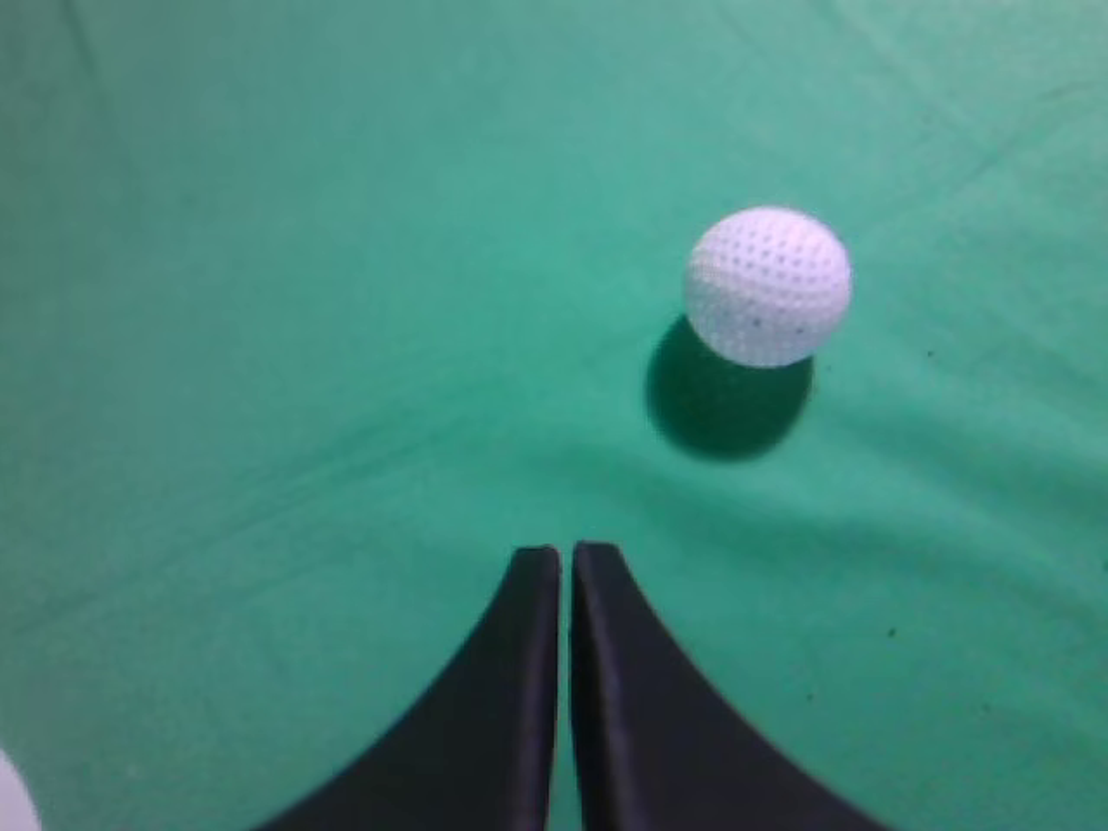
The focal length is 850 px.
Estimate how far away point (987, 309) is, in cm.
23.3
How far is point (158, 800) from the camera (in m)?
0.20
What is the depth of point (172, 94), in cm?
29.2
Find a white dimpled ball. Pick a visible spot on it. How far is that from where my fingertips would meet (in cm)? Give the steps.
Where the fingertips would meet: at (570, 611), depth ≈ 12.0 cm
White dimpled ball: at (767, 277), depth ≈ 20.1 cm
Ahead = object depth - fingertip depth = 20.1 - 12.0 = 8.1 cm
Right of the fingertips ≈ 4.8 cm
Down from the fingertips ≈ -5.7 cm
Distance = √(ahead² + right² + down²) = √(8.1² + 4.8² + (-5.7)²) = 11.0 cm
